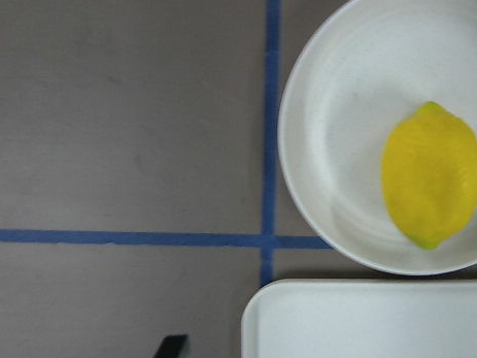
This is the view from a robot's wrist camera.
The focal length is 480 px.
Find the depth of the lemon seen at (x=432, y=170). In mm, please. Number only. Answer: 289
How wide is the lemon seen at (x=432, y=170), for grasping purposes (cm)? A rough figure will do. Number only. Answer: 7
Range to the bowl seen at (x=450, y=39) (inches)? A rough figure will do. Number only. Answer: 13
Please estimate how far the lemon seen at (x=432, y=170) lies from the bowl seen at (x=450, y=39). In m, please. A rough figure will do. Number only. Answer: 0.10
